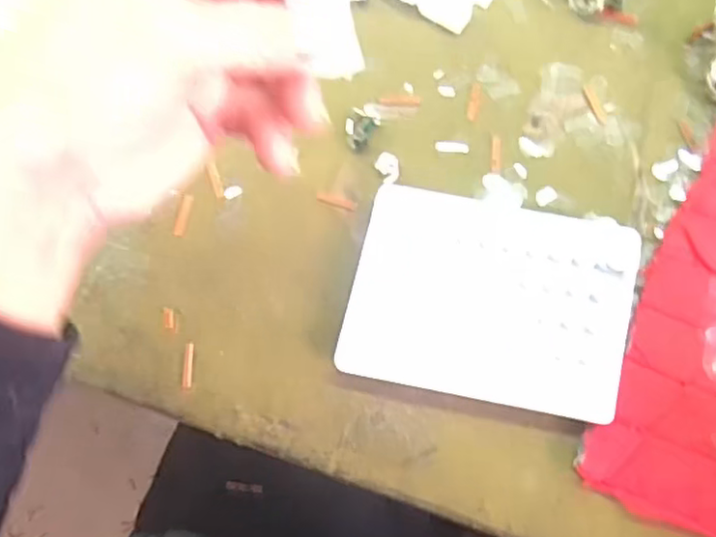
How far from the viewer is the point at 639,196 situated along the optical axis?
319 millimetres

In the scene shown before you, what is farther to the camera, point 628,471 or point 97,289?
point 97,289

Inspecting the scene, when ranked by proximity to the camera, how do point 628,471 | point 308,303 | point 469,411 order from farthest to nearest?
point 308,303 → point 469,411 → point 628,471

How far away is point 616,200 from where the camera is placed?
1.053ft

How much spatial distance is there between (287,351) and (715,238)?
217 mm

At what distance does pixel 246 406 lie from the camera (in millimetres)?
328

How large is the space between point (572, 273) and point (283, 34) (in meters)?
0.166

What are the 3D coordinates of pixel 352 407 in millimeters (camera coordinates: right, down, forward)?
(-2, 66, 318)

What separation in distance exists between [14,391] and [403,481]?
0.155 meters

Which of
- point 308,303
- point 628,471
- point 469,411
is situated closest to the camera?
point 628,471

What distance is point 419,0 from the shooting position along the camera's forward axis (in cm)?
37.8

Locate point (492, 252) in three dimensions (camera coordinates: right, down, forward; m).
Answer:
(0.066, -0.008, 0.320)

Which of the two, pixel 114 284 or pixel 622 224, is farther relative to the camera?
pixel 114 284

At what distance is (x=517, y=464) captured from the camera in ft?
0.966

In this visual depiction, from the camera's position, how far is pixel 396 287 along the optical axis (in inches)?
12.66

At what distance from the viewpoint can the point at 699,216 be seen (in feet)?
0.995

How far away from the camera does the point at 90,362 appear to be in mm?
346

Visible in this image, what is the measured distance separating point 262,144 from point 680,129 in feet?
0.714

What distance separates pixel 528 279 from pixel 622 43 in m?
0.149

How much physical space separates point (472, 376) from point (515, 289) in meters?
0.047

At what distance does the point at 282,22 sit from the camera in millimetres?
237

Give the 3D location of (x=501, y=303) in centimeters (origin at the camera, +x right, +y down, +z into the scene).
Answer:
(7.0, 1.7, 31.5)

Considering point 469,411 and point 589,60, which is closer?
point 469,411
